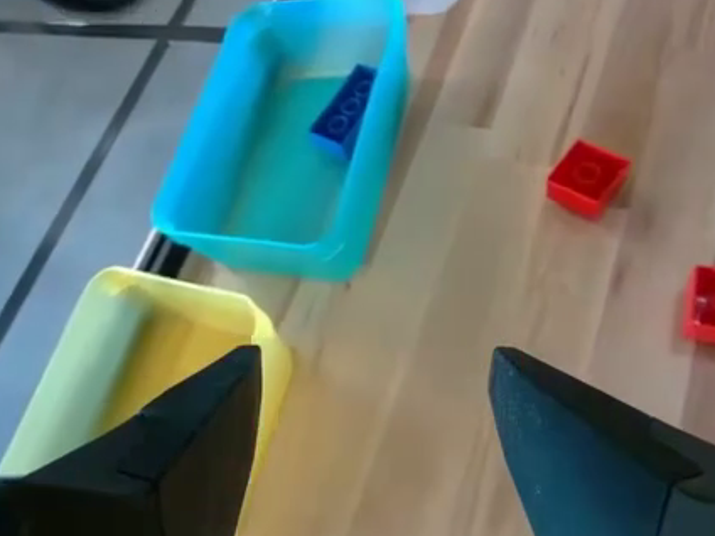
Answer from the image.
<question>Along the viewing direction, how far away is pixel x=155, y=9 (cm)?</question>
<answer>215.5 centimeters</answer>
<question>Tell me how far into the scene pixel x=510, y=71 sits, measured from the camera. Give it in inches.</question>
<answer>14.8 inches</answer>
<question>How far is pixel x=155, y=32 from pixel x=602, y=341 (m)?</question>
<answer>2.214 meters</answer>
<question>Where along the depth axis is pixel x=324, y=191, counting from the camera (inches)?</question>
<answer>14.9 inches</answer>
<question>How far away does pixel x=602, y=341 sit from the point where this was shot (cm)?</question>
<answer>28.5 centimeters</answer>
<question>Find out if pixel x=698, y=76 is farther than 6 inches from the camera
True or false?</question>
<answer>True</answer>
